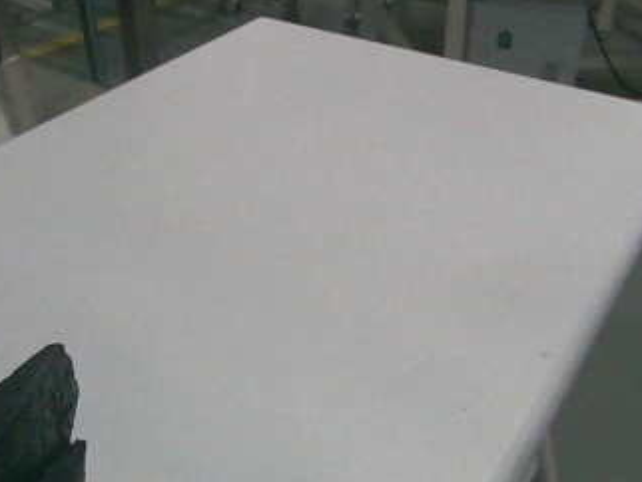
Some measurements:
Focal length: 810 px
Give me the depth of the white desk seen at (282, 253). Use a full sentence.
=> The camera's distance to the white desk seen at (282, 253) comes out to 550 millimetres.
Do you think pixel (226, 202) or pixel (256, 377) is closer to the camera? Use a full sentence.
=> For pixel (226, 202) versus pixel (256, 377), closer to the camera is pixel (256, 377).
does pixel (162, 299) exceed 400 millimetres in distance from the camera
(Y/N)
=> Y
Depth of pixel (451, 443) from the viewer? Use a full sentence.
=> Judging by eye, pixel (451, 443) is 413 millimetres from the camera.
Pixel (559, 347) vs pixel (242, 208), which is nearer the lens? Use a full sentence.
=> Of the two, pixel (559, 347) and pixel (242, 208), the one nearest the camera is pixel (559, 347).
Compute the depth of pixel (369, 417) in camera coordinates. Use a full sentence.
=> The camera is separated from pixel (369, 417) by 429 millimetres.
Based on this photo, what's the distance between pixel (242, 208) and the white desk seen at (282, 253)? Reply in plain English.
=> Straight-line distance, pixel (242, 208) to the white desk seen at (282, 253): 67 millimetres.
